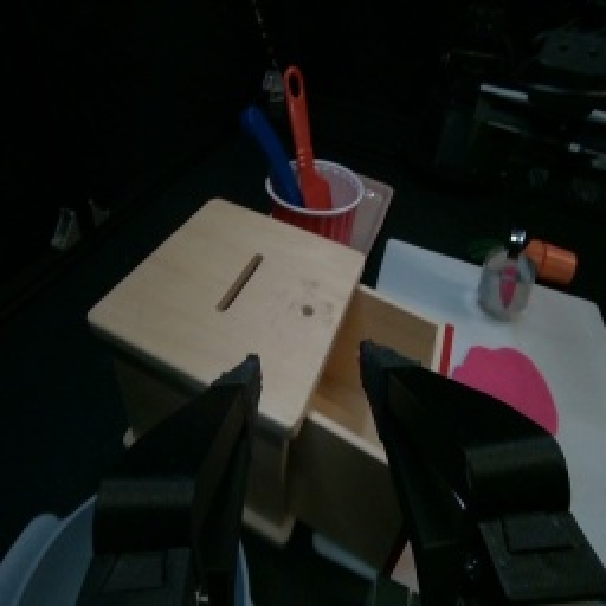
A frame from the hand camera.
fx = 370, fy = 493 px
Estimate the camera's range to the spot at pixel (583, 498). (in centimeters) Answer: 31.9 cm
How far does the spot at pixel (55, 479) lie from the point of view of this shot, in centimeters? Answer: 29.6 cm
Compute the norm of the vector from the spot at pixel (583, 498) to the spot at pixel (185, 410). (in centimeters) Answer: 36.9 cm
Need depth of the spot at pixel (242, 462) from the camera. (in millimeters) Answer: 117 mm
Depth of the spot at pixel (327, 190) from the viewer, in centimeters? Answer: 45.8 cm
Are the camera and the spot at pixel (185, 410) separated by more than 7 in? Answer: No
